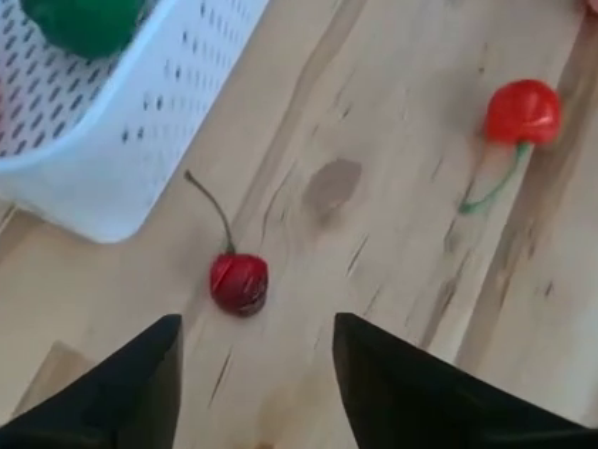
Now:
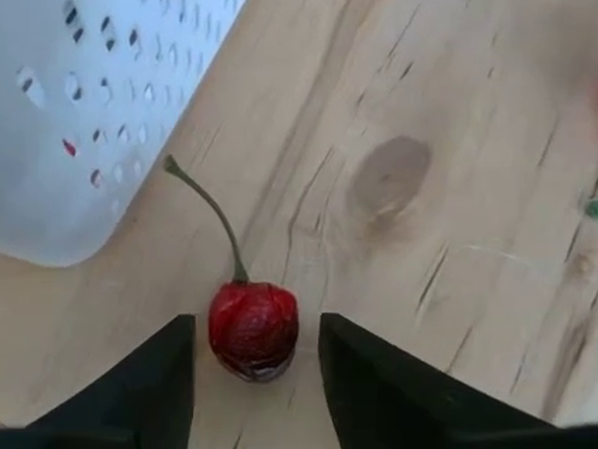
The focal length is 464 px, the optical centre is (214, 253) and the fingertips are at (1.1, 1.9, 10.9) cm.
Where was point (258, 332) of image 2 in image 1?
[242, 285]
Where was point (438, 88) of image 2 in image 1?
[367, 126]
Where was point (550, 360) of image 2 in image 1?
[429, 308]
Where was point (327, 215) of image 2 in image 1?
[289, 211]
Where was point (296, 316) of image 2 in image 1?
[267, 277]
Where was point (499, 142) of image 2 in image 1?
[405, 164]
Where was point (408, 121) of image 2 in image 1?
[346, 148]
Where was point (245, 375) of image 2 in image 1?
[233, 313]
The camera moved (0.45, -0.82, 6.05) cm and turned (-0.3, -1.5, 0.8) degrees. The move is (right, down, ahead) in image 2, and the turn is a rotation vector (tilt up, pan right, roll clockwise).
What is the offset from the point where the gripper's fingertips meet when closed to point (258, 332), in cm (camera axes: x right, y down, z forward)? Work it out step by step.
In image 1: (242, 285)
Lens distortion: small
Without the rotation = (242, 285) rotated by (0.3, 1.5, -0.8) degrees = (255, 282)
Shift in y = 282 - 332 = -50 px
Pixels from centre = 282 - 253 = 29 px
Depth = (focal length * move down - pixels from centre * move ahead) / shift = (464 * (-0.82) - 29 * 6.05) / (-50) = (-380.48 - 175.45) / (-50) = -555.93 / (-50) = 11.1 cm
Right of the camera = (x - centre x) * depth / focal length = (258 - 214) * 11.1 / 464 = 1.1 cm
Down from the camera = (y - centre y) * depth / focal length = (332 - 253) * 11.1 / 464 = 1.9 cm
From the fingertips = (right, down, depth) - fingertips = (1.1, 1.9, 11.1) - (1.1, 1.9, 10.9) = (0.0, 0.0, 0.2) cm
Would closing now pinch that exact spot? yes
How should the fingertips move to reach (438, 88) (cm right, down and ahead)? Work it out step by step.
In image 1: (367, 126)
Lens distortion: small
Without the rotation = (367, 126) rotated by (0.3, 1.5, -0.8) degrees = (379, 120)
Shift in x = 379 - 438 = -59 px
Pixels from centre = 379 - 214 = 165 px
Depth = (focal length * move right - pixels from centre * move ahead) / shift = (464 * 0.45 - 165 * 6.05) / (-59) = (208.8 - 998.25) / (-59) = -789.45 / (-59) = 13.4 cm
Right of the camera = (x - centre x) * depth / focal length = (438 - 214) * 13.4 / 464 = 6.5 cm
Down from the camera = (y - centre y) * depth / focal length = (88 - 253) * 13.4 / 464 = -4.8 cm
From the fingertips = (right, down, depth) - fingertips = (6.5, -4.8, 13.4) - (1.1, 1.9, 10.9) = (5.4, -6.7, 2.5) cm
Would closing now pinch that exact spot? no
